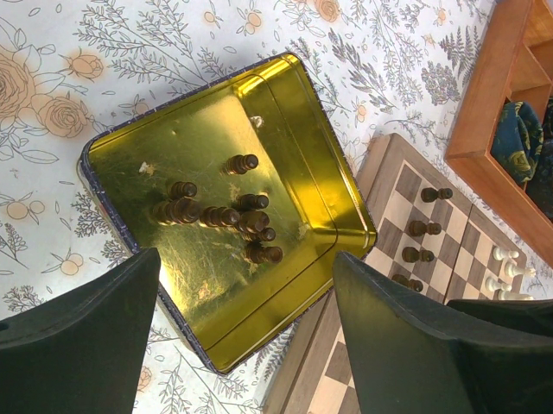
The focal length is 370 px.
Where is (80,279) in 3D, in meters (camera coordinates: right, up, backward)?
(-0.130, -0.048, -0.236)

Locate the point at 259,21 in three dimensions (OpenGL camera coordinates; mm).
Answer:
(-15, 159, -318)

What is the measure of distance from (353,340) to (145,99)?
0.222 m

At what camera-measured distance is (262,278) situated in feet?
1.000

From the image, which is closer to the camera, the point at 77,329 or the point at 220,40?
the point at 77,329

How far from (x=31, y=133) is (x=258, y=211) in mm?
160

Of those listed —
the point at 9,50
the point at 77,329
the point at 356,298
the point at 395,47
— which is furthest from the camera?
the point at 395,47

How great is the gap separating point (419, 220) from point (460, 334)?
1.070ft

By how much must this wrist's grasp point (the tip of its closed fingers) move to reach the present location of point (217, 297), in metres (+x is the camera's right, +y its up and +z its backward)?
(-0.034, -0.050, -0.133)

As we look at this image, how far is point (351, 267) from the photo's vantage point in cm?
12.7

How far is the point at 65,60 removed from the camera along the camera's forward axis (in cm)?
23.6

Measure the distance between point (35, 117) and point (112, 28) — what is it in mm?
83

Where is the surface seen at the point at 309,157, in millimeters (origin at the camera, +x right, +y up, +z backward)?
(27, 41, -309)

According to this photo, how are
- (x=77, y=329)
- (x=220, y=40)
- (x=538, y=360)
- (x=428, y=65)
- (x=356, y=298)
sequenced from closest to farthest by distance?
(x=538, y=360) → (x=77, y=329) → (x=356, y=298) → (x=220, y=40) → (x=428, y=65)

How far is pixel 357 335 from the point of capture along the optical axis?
0.118 meters

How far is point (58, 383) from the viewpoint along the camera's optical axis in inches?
2.69

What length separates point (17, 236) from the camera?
0.218 metres

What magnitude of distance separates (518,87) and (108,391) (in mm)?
600

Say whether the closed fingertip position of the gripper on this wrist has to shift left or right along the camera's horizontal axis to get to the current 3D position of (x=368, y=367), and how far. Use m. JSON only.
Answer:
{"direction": "right", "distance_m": 0.038}

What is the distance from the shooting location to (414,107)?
423 mm

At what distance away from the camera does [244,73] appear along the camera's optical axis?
0.246m

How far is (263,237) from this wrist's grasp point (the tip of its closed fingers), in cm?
13.3

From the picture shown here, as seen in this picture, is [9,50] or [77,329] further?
[9,50]

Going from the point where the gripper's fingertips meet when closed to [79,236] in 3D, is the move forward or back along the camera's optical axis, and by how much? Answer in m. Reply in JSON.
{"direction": "forward", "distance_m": 0.088}

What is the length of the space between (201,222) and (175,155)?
0.175ft

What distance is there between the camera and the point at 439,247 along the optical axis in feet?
1.315
